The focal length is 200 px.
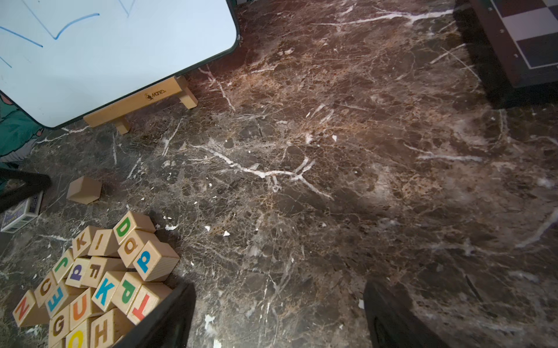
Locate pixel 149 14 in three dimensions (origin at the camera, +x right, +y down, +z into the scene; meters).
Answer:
(-0.165, -0.200, 0.253)

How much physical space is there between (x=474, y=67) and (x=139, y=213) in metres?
0.45

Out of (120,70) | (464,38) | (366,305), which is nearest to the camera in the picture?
(366,305)

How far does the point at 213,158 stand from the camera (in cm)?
28.1

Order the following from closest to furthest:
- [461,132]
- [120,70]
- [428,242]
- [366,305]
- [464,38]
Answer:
[366,305] < [428,242] < [461,132] < [464,38] < [120,70]

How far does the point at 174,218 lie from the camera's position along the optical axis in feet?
0.86

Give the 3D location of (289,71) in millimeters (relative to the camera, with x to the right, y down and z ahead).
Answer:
(21, -153, 298)

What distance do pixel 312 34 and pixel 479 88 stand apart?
23.0 cm

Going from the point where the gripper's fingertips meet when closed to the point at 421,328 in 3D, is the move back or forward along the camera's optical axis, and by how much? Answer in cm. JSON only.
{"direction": "back", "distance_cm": 3.1}

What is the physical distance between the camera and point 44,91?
323mm

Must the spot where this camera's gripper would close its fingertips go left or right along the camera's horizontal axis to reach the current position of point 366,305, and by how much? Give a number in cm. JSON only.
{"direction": "right", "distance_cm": 4.2}

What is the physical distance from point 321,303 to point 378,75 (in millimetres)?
251

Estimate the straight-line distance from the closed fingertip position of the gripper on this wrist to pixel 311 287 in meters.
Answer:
0.10

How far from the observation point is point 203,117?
1.059ft

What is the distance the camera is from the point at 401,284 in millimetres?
159

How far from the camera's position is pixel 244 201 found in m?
0.24

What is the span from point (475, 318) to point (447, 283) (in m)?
0.02

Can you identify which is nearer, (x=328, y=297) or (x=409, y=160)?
(x=328, y=297)

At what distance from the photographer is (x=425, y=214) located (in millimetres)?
172

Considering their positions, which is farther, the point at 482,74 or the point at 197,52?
the point at 197,52

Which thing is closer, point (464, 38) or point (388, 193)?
point (388, 193)

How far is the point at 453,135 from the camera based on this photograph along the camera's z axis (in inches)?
7.46

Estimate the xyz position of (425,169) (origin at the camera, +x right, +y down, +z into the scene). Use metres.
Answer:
(0.142, -0.009, 0.186)

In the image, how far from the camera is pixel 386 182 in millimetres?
193

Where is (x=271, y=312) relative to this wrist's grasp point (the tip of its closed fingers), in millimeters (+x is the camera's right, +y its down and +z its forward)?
(-5, 65, 87)

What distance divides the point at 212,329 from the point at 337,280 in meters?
0.13

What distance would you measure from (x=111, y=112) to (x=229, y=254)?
0.30 metres
